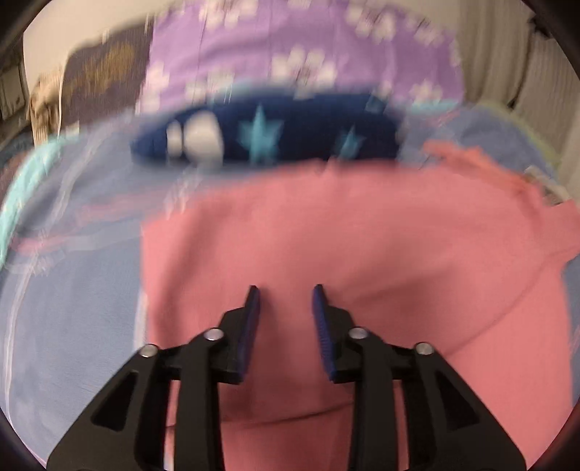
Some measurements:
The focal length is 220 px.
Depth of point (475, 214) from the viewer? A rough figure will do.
Approximately 18 centimetres.

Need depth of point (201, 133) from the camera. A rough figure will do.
Approximately 24 centimetres.

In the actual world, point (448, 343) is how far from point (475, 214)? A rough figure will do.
Approximately 16 centimetres.

